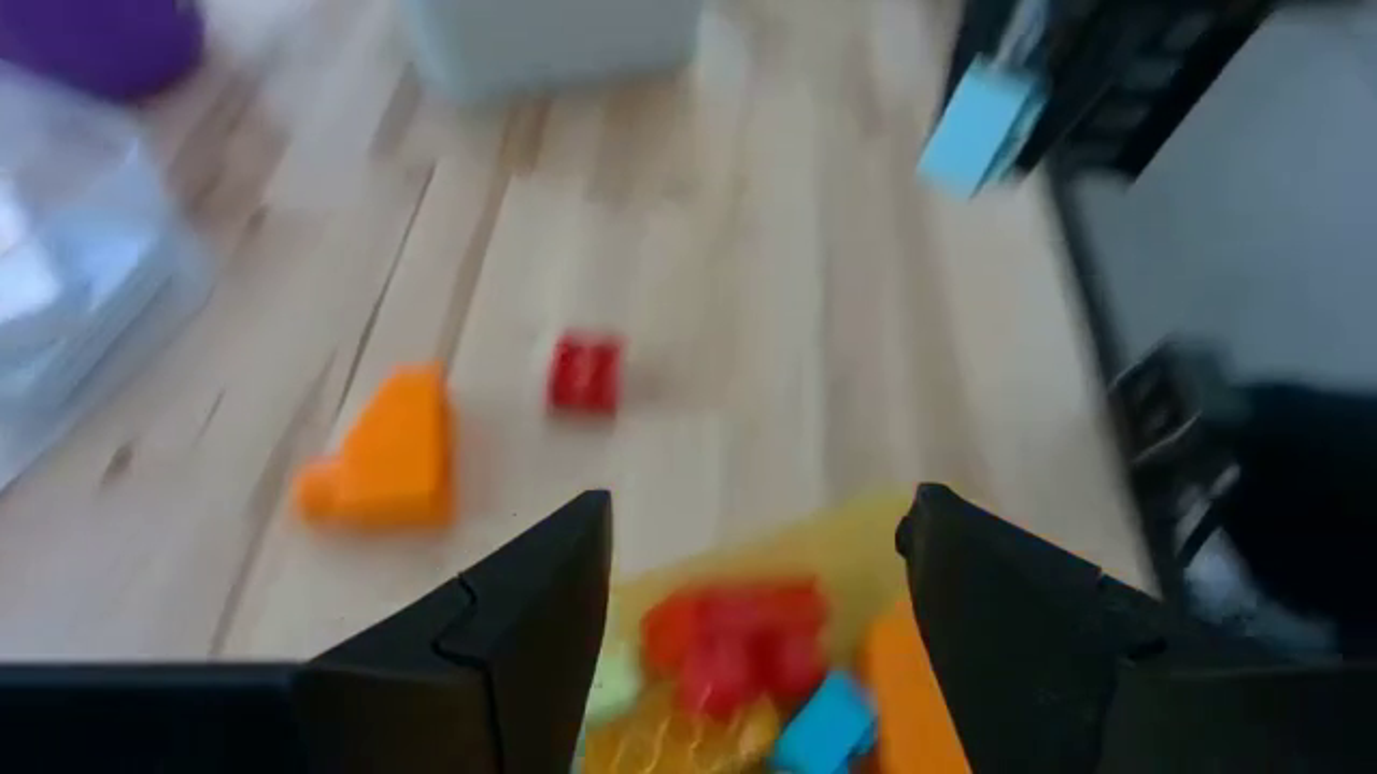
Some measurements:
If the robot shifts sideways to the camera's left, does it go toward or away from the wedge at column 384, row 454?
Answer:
toward
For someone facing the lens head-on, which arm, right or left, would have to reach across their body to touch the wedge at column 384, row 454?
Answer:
left
